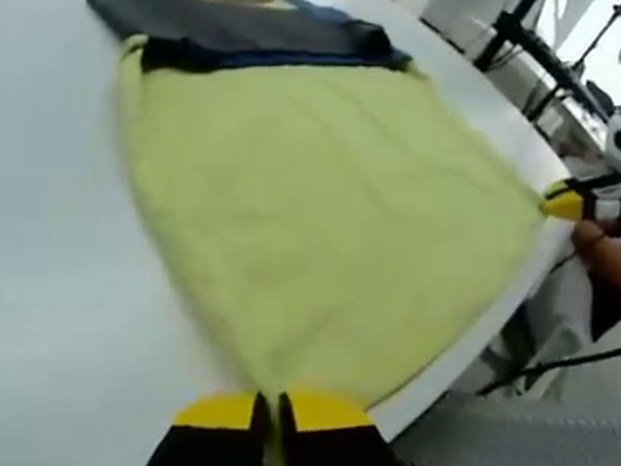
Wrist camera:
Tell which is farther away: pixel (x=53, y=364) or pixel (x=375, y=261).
pixel (x=375, y=261)
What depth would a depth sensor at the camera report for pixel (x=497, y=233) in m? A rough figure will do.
0.25 meters
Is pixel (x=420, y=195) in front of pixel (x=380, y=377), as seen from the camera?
no
